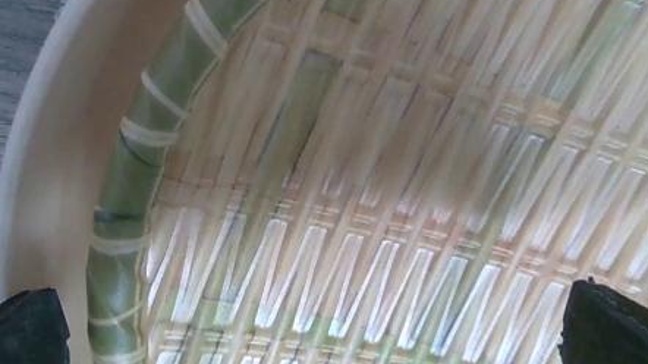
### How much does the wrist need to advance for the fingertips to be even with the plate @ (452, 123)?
1.8 centimeters

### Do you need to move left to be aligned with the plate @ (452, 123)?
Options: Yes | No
No

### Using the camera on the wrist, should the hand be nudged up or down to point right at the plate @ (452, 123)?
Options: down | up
up

